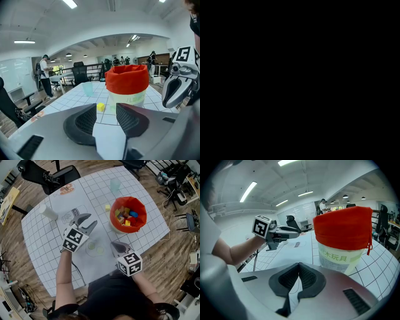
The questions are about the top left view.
How far is pixel (x=111, y=33) from where the picture was taken (cm)? A rough figure will do. Leave out the unit.

178

The container at (x=127, y=84) is less than 6.7 centimeters from camera, true?

no

Could you tell me how far apart the yellow block at (x=100, y=107) and the container at (x=127, y=84) really are (cm)? A rough figure will do. Leave out the unit.

19

Which is at a greater distance from the camera, the yellow block at (x=100, y=107) or pixel (x=125, y=33)?

pixel (x=125, y=33)

Taking 100 centimeters as the threshold, is pixel (x=102, y=29) beyond it from the camera?

yes

Nearer to camera: pixel (x=85, y=116), or pixel (x=60, y=34)?

pixel (x=85, y=116)

how far away is pixel (x=102, y=29) from pixel (x=85, y=116)
In cm, please. A rough figure will do. Leave out the unit.

274

Pixel (x=92, y=112) is how far from the camera (cm)? A rough figure will do. Leave out the unit.

10

